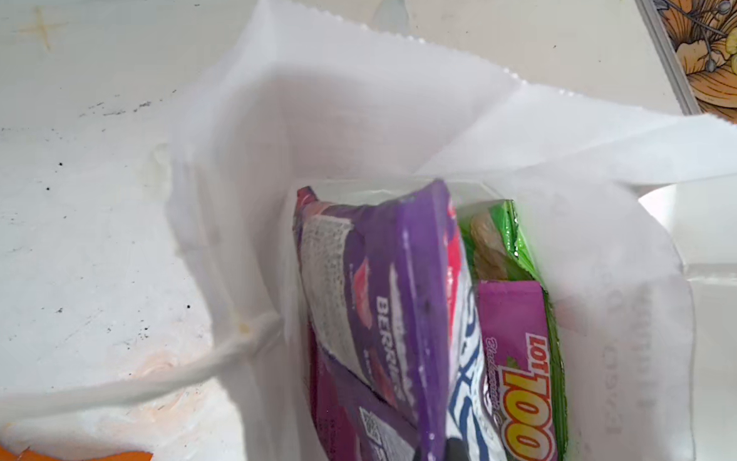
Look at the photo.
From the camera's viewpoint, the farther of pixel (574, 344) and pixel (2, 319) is pixel (2, 319).
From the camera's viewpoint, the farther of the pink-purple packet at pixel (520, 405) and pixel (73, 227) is pixel (73, 227).
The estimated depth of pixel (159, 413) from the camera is 33.0 cm.
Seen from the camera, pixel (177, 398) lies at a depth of 33.3 cm.
